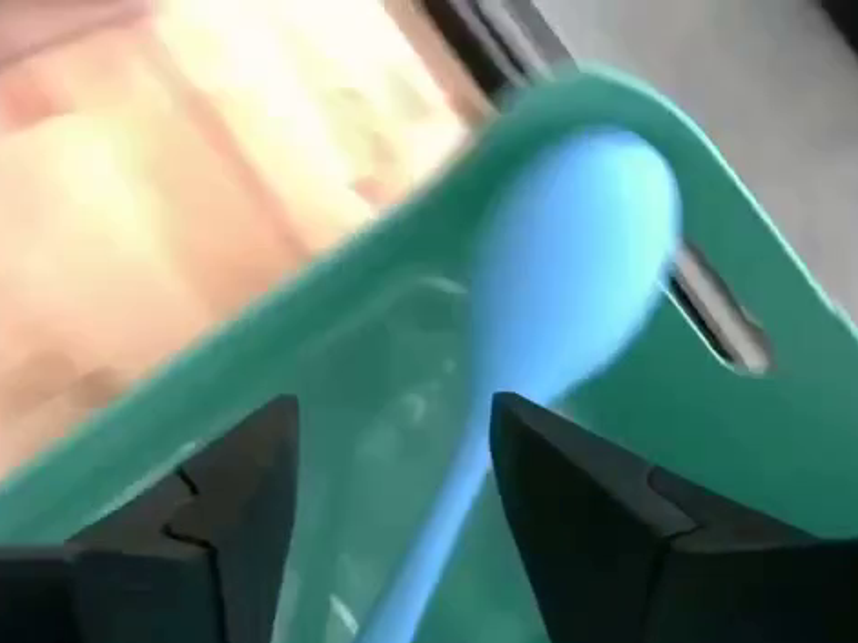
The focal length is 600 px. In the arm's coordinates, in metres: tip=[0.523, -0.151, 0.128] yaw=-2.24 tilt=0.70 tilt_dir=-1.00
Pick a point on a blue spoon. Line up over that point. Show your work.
Blue spoon: pixel (547, 274)
Spot straight below the gripper: (291, 467)
Offset right in the picture ≈ 0.050 m
Offset up in the picture ≈ 0.046 m
Picture right, in the arm's axes = (cos(yaw), sin(yaw)) = (cos(-2.24), sin(-2.24)) = (-0.620, -0.784)
Picture up, in the arm's axes = (-sin(yaw), cos(yaw)) = (0.784, -0.620)
Move = offset right × picture right + offset up × picture up = 0.050 × (-0.620, -0.784) + 0.046 × (0.784, -0.620) = (0.005, -0.068) m
Goal = tip + move = (0.523, -0.151) + (0.005, -0.068) = (0.528, -0.219) m
Distance to move = √(0.005² + (-0.068)²) = 0.068 m
Lined up before the move (within 0.02 m)? 0.068 ≥ 0.02, so no
